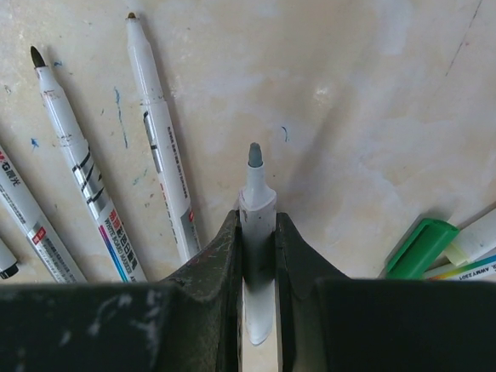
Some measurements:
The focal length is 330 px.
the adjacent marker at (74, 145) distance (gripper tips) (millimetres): 82
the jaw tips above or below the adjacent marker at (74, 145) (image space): below
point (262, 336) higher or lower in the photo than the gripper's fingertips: lower
